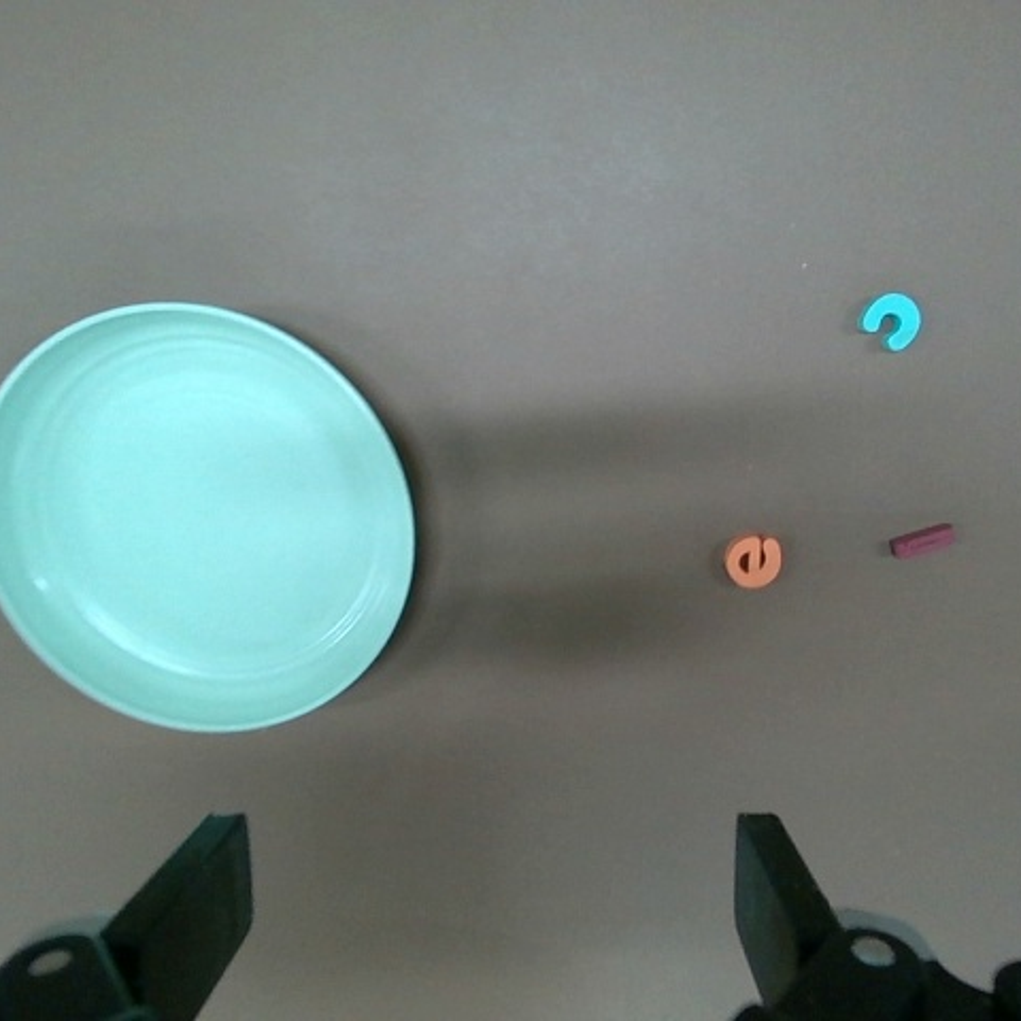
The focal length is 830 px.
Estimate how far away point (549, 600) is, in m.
0.400
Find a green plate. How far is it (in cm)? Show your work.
Location: (192, 505)
Edges: (191, 305), (191, 728)
Span in the image = 728 − 305 = 423 px
Real span ≈ 19.6 cm
Depth = focal length × real span / span in the image = 830 × 19.6 / 423 = 38.5 cm
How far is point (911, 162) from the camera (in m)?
0.349
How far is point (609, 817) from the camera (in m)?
0.430
